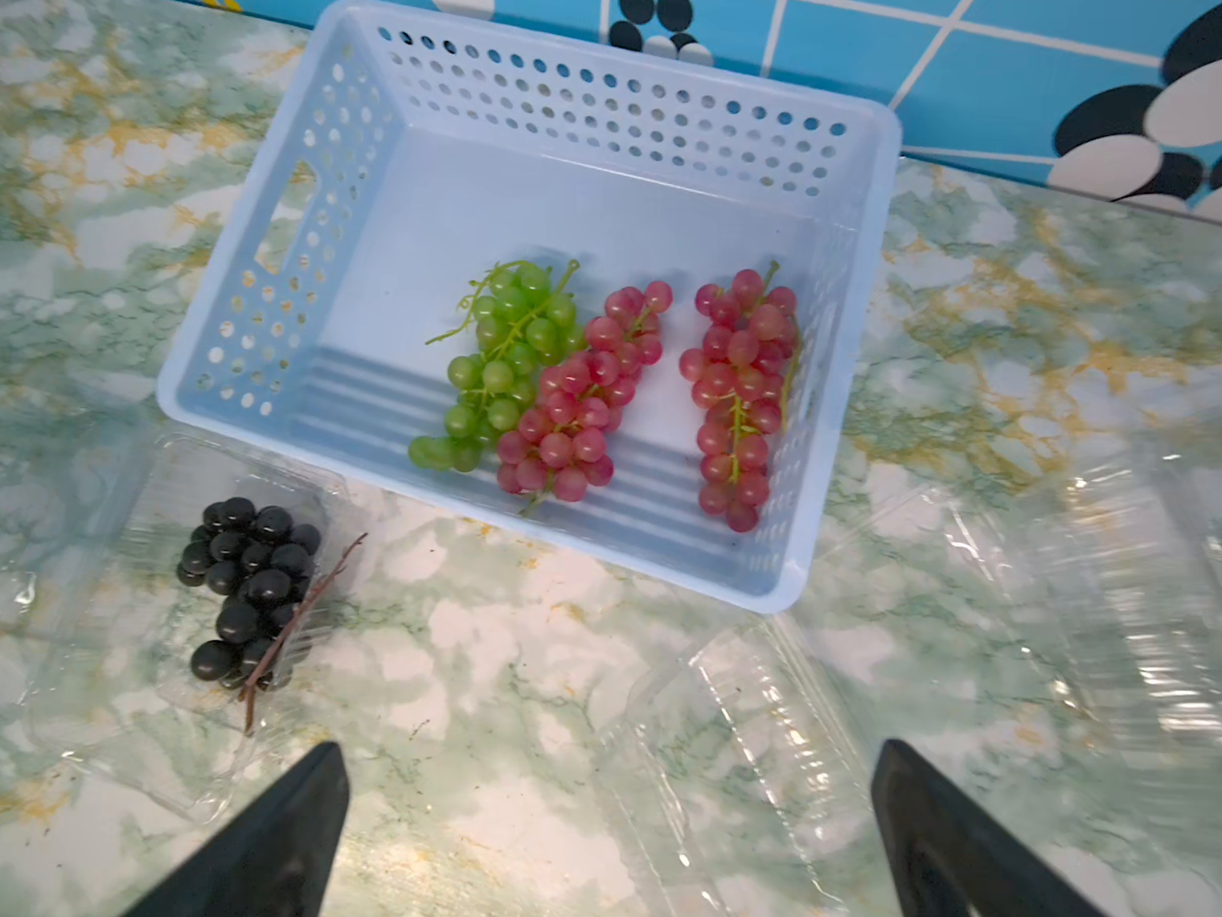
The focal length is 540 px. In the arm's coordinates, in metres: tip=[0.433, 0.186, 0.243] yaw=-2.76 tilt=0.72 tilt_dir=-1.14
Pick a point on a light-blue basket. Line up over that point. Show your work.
Light-blue basket: pixel (596, 100)
Where the gripper would land: (614, 662)
Offset right in the picture ~ -0.010 m
Offset up in the picture ~ 0.313 m
Picture right, in the arm's axes = (cos(yaw), sin(yaw)) = (cos(-2.76), sin(-2.76)) = (-0.928, -0.372)
Picture up, in the arm's axes = (-sin(yaw), cos(yaw)) = (0.372, -0.928)
Move = offset right * picture right + offset up * picture up = -0.010 * (-0.928, -0.372) + 0.313 * (0.372, -0.928) = (0.126, -0.287) m
Target = tip + move = (0.433, 0.186) + (0.126, -0.287) = (0.559, -0.101) m
Distance to move = sqrt(0.126**2 + (-0.287)**2) = 0.313 m
Lined up before moving (within 0.02 m)? 0.313 >= 0.02, so no
